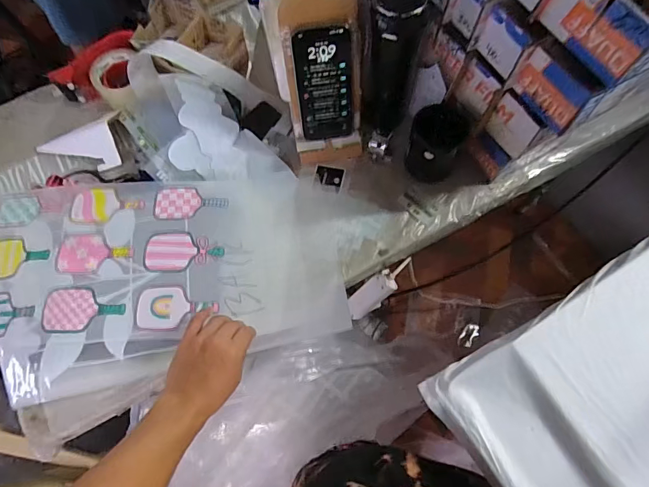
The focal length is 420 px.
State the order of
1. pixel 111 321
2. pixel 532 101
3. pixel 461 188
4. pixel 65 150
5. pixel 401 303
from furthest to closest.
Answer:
pixel 401 303, pixel 65 150, pixel 461 188, pixel 111 321, pixel 532 101

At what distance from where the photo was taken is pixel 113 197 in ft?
2.24

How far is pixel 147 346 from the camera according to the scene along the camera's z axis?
23.49 inches

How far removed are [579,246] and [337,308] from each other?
1168mm

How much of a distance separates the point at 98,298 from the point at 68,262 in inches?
3.28

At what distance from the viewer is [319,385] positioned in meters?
0.77

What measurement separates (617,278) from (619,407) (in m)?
0.14

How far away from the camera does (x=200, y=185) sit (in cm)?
69.2

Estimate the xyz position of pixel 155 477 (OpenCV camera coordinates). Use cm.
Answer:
(-15.7, 21.8, 38.7)

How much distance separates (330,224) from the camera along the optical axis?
2.207 feet

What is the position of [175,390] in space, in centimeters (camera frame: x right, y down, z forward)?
(-17.0, 16.8, 47.4)

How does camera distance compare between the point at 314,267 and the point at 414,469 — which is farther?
the point at 314,267

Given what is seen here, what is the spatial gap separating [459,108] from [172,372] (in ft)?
1.81

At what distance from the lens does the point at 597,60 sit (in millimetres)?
443

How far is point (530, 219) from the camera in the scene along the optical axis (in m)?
1.42

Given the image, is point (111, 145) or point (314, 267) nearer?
point (314, 267)

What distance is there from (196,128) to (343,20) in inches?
11.94

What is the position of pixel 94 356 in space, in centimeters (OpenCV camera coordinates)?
(-32.4, 16.0, 58.7)

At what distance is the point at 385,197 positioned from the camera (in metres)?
0.69

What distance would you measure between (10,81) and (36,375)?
6.591ft

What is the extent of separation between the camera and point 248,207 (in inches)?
26.78

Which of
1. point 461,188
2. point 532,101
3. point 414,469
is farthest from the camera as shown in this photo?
point 461,188

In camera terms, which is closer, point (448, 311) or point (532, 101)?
point (532, 101)
